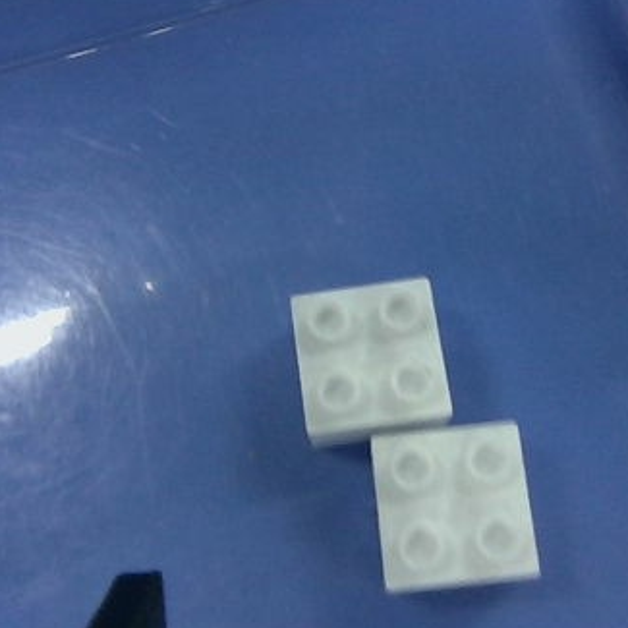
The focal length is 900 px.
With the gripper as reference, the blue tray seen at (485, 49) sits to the right.
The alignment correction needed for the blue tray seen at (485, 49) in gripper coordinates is 2.1 cm right and 10.7 cm up.
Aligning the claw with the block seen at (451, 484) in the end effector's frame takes 0.6 cm right and 0.8 cm up.
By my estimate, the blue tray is 24.8 cm from the camera.
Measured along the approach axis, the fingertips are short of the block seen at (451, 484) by 3.2 cm.
